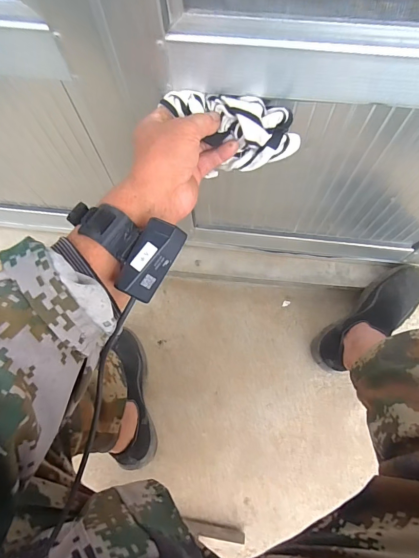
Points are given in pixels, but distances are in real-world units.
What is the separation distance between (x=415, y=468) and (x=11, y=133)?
0.715 meters

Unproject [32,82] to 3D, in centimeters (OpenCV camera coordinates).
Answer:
(-21.5, -23.9, 45.0)

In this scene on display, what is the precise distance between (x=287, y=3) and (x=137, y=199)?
21.7 centimetres

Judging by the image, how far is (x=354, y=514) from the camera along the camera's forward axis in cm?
42.9

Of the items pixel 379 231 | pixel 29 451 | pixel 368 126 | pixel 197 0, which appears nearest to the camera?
pixel 29 451

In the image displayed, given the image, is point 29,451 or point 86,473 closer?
point 29,451

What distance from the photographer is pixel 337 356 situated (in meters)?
0.741

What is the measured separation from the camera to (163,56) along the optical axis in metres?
0.368

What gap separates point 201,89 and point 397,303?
567mm

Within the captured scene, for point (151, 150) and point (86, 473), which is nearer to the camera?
point (151, 150)

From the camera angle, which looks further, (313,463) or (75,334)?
(313,463)

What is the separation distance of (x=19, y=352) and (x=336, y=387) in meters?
0.710

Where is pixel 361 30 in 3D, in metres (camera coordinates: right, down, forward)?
(0.136, -0.222, 0.332)

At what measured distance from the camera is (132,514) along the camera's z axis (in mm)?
347

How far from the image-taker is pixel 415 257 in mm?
760

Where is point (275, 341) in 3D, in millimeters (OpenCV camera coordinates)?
(150, 142, 840)

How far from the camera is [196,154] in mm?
367

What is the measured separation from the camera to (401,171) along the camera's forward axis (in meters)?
0.519

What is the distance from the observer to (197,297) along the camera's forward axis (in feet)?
2.891

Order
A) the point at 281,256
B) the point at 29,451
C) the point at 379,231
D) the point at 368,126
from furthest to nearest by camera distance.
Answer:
the point at 281,256
the point at 379,231
the point at 368,126
the point at 29,451

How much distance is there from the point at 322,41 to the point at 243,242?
1.560ft

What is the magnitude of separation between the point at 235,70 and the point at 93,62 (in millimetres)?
151

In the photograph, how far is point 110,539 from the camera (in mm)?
311
